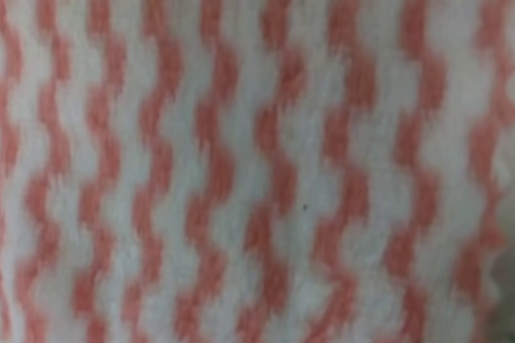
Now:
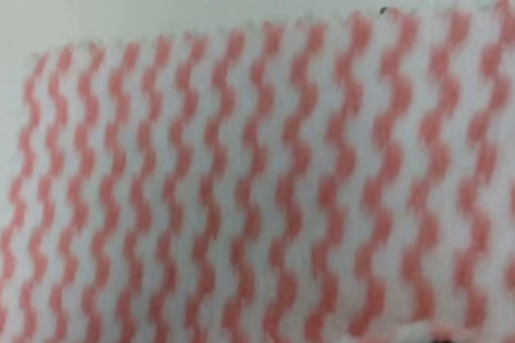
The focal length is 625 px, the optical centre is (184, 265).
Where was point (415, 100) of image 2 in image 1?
out of view
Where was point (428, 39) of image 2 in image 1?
out of view
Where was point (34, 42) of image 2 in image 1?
out of view
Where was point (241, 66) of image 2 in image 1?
out of view
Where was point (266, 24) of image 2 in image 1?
out of view
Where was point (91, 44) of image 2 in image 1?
out of view
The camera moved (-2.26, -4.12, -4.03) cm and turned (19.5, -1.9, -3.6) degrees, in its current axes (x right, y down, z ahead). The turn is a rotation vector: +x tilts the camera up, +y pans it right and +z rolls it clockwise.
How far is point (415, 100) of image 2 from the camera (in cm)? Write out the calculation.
Match in image 1: out of view, so can't triangulate
Depth ≈ 19.1 cm
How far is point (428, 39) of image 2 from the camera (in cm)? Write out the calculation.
Match in image 1: out of view, so can't triangulate
Depth ≈ 19.4 cm
